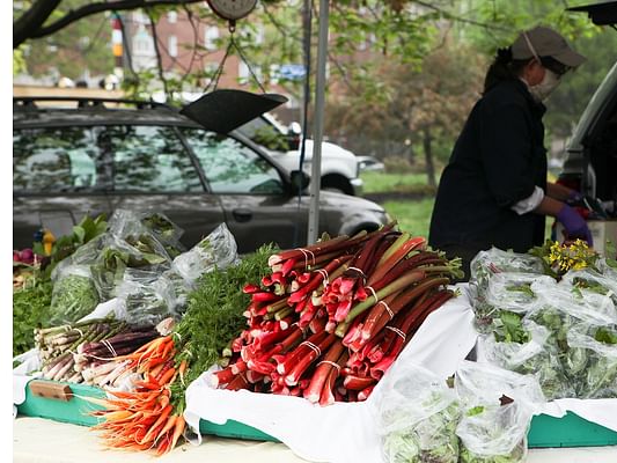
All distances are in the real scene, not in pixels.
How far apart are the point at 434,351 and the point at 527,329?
1.01ft

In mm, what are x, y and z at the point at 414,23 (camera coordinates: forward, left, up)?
(8773, -961, 1876)

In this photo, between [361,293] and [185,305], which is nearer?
[361,293]

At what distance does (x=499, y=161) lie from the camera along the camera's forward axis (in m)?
4.55

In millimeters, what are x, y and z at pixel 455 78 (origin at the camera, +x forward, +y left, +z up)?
(18528, -2806, 2929)

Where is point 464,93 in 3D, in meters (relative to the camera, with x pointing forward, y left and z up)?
(18.40, -2.96, 2.62)

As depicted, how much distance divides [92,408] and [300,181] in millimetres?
3144

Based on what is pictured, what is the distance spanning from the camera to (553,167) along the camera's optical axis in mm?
19831

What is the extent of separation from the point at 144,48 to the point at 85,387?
29.6m

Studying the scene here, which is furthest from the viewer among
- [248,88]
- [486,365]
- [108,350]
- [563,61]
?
[248,88]

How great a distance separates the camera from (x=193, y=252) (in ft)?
12.4

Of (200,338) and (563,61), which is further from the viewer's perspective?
(563,61)

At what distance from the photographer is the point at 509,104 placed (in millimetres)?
4490

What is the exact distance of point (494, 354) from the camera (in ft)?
9.79

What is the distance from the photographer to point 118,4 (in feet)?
22.6

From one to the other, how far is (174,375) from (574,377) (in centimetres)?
128

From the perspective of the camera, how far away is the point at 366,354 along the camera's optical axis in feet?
9.60

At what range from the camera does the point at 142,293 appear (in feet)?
12.3

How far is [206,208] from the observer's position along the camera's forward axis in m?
7.35

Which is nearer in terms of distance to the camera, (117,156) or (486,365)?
(486,365)

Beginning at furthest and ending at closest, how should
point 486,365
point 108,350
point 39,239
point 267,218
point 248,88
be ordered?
point 248,88, point 267,218, point 39,239, point 108,350, point 486,365

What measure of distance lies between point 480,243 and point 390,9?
4354 millimetres

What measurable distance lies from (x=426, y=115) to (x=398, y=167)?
208cm
